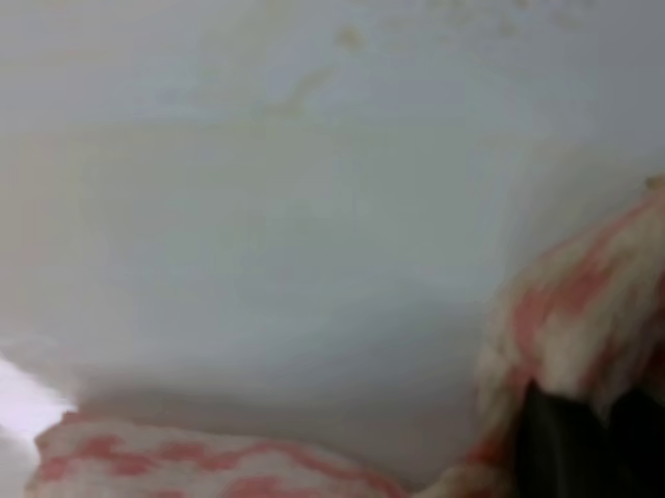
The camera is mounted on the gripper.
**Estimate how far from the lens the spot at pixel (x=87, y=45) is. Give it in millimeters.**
145 mm.

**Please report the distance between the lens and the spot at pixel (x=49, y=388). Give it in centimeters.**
17.2 cm.

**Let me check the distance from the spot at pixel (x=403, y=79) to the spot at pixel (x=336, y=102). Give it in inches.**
0.6 in.

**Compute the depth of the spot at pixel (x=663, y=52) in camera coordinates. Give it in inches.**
4.4 in.

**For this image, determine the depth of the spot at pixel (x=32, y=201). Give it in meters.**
0.159 m.

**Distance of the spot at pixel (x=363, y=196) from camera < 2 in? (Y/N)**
N.

